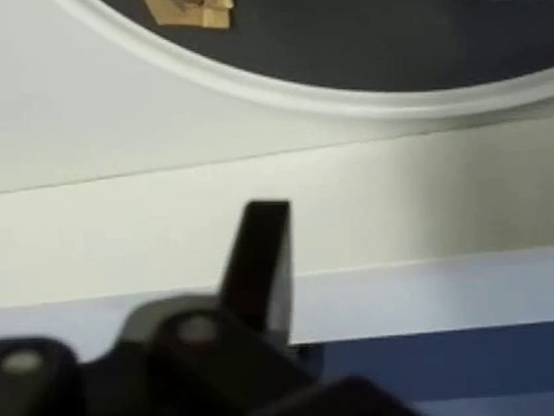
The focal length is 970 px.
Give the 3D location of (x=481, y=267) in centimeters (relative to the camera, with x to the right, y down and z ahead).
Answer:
(13.3, 3.9, 62.8)

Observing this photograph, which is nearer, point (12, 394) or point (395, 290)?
point (12, 394)

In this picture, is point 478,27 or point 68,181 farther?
point 68,181

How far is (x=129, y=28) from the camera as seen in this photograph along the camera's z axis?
57.5 cm

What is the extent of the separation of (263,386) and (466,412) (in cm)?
64.2

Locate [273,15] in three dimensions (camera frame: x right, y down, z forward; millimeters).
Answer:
(-2, -111, 555)

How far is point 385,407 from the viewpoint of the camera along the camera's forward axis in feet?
0.311

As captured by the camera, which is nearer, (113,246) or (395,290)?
(395,290)

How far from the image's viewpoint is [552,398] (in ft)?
2.304

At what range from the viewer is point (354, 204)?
66.6 cm

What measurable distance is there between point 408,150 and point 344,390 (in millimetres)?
579

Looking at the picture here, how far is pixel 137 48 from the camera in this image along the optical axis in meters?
0.577

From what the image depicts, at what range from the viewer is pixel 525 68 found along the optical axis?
57.7cm

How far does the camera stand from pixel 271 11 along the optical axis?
0.552m

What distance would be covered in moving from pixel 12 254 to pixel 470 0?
1.318ft

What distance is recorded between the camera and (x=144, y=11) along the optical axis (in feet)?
1.846

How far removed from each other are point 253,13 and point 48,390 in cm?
46.7

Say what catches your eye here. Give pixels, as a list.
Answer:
- window ledge (548, 278)
